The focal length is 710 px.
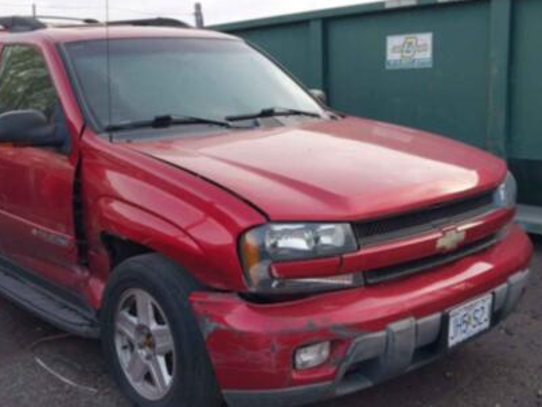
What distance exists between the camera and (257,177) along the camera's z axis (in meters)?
2.86

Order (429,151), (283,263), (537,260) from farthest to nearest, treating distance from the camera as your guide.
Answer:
1. (537,260)
2. (429,151)
3. (283,263)

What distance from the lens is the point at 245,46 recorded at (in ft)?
14.9

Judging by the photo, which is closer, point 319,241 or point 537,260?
point 319,241

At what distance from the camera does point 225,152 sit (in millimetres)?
3155

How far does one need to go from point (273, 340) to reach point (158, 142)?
4.02 feet

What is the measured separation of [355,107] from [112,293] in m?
4.13

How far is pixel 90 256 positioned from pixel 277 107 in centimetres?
137

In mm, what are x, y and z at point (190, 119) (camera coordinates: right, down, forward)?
(-409, -424, 3579)

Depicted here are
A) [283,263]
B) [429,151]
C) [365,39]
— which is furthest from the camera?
[365,39]

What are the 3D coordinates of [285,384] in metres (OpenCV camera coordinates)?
(0.05, 0.67, 2.63)

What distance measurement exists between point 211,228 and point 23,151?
1.57 meters

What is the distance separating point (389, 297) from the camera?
2768mm

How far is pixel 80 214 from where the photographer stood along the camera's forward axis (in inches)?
135

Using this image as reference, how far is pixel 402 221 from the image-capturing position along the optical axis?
2895 millimetres

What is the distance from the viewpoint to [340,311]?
2645 mm

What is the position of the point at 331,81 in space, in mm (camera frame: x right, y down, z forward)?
(576, -1166, 6890)

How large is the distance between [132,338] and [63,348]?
3.71 feet

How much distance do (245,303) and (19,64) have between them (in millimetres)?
2259

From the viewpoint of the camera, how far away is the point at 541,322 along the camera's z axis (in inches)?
168

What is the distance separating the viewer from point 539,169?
18.7 feet

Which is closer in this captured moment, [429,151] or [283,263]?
[283,263]

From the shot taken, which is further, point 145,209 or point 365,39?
point 365,39
